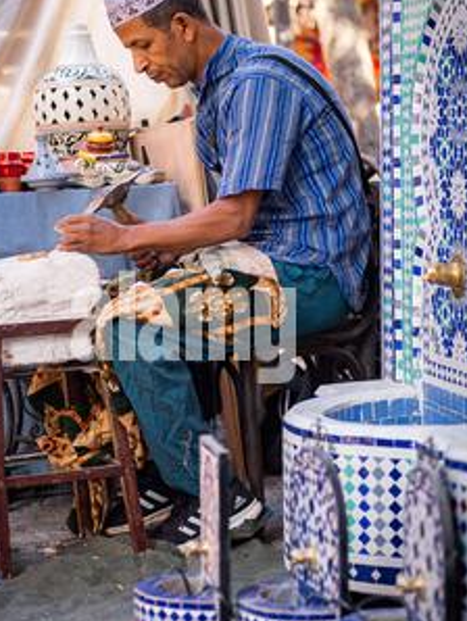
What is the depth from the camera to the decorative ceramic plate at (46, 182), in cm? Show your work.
Opposite edges: (24, 184), (69, 181)
True size parallel to the image plane ~ 16.9 cm
Apparent size = sqrt((69 - 24)**2 + (184 - 181)**2) = 45 px
Focal length ~ 1620 px
Depth = focal length * true size / apparent size = 1620 * 16.9 / 45 = 608.4 cm
